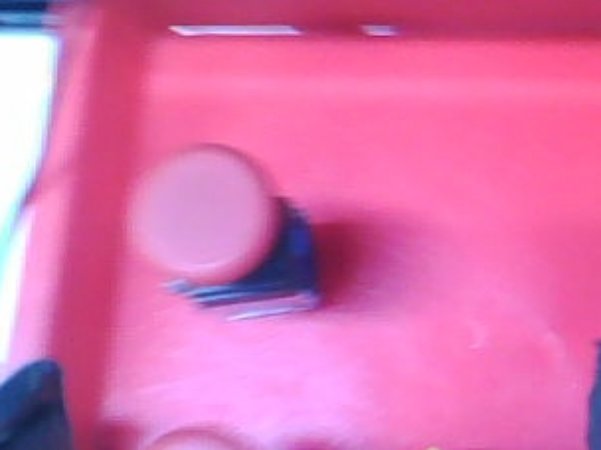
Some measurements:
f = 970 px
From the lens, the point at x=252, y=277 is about 270 millimetres away.
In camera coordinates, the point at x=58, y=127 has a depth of 314 millimetres.
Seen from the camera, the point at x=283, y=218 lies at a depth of 263 millimetres.
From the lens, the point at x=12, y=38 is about 359 millimetres away.
